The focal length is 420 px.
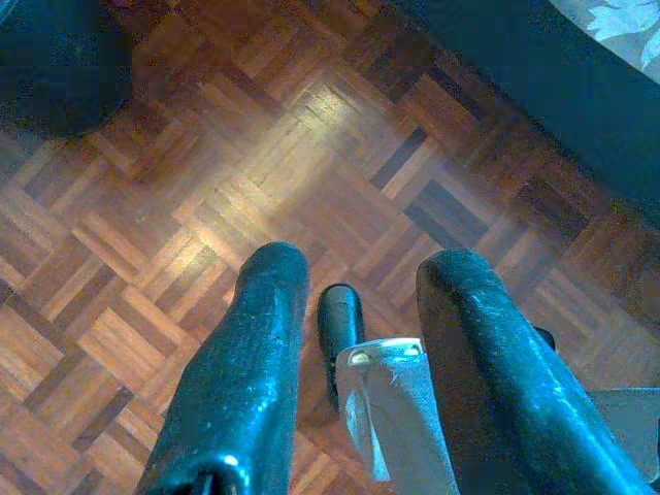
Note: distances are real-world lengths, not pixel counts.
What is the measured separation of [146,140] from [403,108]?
16.06 inches

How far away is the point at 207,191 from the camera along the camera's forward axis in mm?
657

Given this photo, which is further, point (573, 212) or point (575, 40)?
point (573, 212)

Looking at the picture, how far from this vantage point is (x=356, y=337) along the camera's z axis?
60.5 cm

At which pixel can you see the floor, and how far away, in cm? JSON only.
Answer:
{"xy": [155, 236], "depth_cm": 65.3}

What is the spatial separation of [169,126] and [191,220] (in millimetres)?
152

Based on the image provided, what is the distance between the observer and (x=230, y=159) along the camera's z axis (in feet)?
2.161

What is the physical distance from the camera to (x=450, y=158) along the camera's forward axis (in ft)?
2.207

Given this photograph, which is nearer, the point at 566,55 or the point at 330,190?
the point at 566,55

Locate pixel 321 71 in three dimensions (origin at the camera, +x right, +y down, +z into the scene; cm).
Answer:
(-1.8, -28.0, 66.6)

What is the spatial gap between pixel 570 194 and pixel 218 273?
58.0 cm

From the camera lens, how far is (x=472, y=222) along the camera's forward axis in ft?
2.208

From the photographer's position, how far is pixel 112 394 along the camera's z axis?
25.38 inches

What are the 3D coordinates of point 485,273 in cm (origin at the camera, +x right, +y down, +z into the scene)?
(3.1, 0.5, 8.5)

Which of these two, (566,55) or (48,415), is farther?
(48,415)

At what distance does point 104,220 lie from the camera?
653mm

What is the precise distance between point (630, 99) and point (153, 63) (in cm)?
66.2

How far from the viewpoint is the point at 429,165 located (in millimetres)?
671
